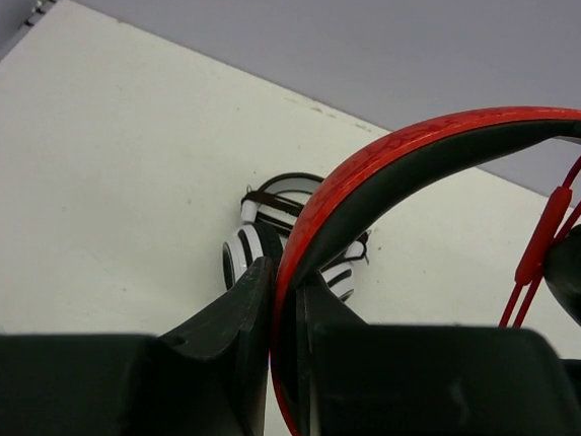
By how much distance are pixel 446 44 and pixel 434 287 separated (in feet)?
1.028

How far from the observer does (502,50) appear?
0.472 m

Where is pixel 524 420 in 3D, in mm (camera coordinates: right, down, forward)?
(18, 15, 29)

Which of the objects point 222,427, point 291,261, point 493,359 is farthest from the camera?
point 291,261

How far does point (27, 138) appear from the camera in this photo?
49.1cm

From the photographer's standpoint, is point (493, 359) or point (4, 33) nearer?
point (493, 359)

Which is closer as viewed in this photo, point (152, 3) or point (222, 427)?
point (222, 427)

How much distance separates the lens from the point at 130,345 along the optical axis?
0.114 ft

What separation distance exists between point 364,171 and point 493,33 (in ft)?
1.500

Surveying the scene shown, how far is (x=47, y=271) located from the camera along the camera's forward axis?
0.433 meters

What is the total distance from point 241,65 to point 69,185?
303 millimetres

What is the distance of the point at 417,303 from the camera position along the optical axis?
1.688ft

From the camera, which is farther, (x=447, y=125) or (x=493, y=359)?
(x=447, y=125)

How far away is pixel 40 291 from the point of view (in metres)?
0.423

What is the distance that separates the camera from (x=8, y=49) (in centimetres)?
54.0

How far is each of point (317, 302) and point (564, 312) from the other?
617mm

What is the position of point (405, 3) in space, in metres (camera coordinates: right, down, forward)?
(0.134, -0.252, 0.461)

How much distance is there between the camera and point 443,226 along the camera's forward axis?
577mm

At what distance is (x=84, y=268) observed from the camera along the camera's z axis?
44.3 centimetres

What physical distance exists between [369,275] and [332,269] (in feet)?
0.425

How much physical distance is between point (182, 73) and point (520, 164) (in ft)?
1.768

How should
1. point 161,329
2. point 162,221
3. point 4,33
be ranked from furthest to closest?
point 4,33, point 162,221, point 161,329

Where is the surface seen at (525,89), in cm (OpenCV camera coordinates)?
(30.5, -16.7, 50.4)
